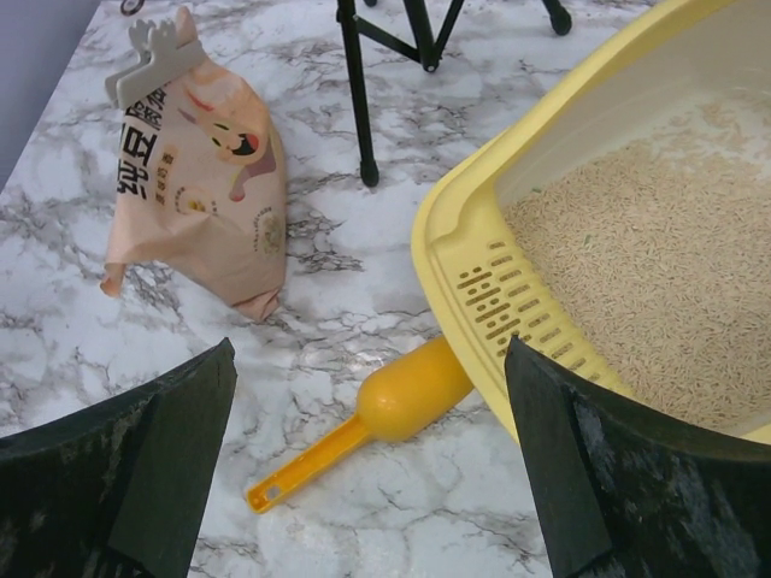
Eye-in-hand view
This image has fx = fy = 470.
Q1. Determine which of the yellow handle located at [343, 440] and the litter box located at [689, 51] is closer to the gripper's fingertips and name it.
A1. the yellow handle

Q2. If the yellow handle located at [343, 440] were picked up and set down at the bag located at [201, 171], which way would it have moved across the image: left or right?
A2. left

Q3. The litter box located at [689, 51] won't move. To reach it, does the bag located at [201, 171] go up or down in the image?
A3. up

Q4. Quick one: is the yellow scoop located at [411, 391] right or left of the gripper in the frame?
A4. right

